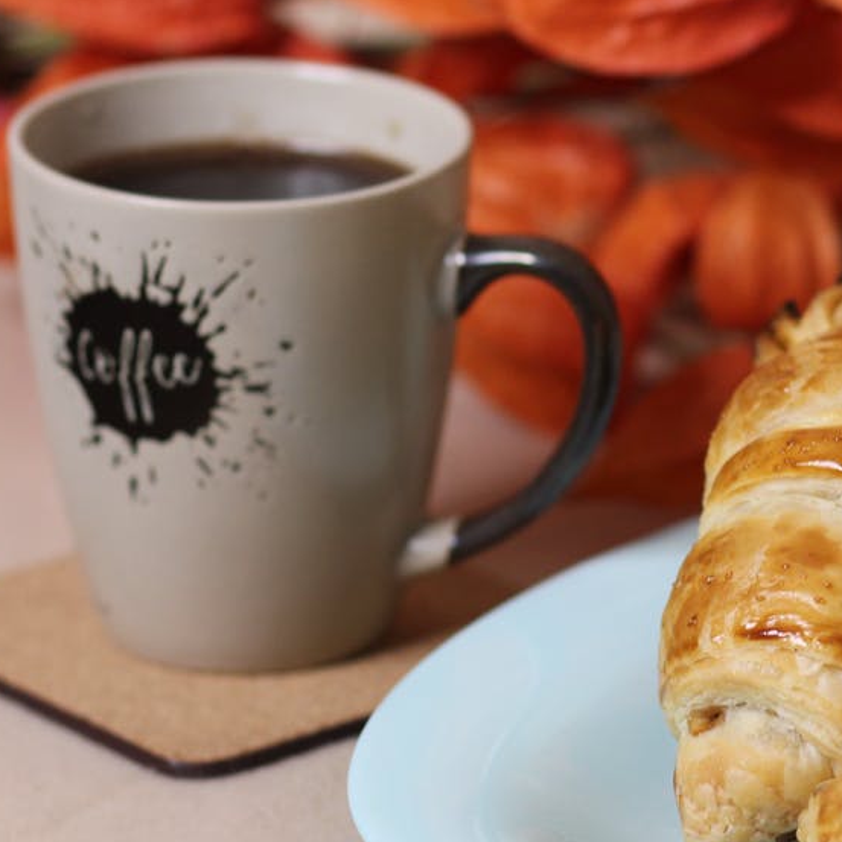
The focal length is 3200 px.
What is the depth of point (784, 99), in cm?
69.3
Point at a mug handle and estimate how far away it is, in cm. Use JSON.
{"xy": [590, 392], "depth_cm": 61.0}
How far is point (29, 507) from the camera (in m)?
0.679
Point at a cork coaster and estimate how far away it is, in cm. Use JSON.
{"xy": [165, 701], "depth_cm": 59.0}
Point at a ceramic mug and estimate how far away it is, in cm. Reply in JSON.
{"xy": [265, 355], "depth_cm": 57.1}
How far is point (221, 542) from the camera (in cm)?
58.8
